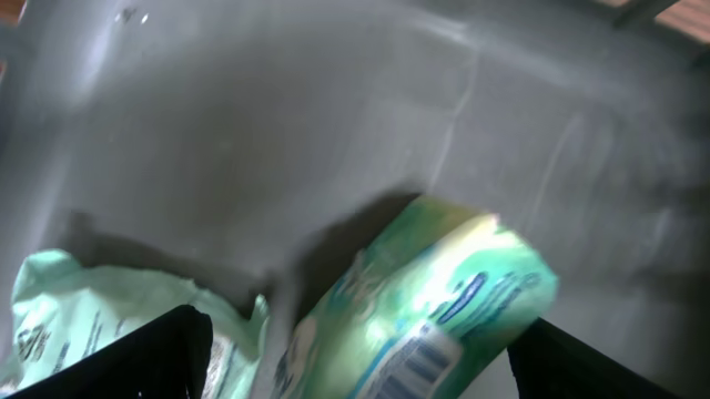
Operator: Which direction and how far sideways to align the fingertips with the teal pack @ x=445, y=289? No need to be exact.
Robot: Right 2 centimeters.
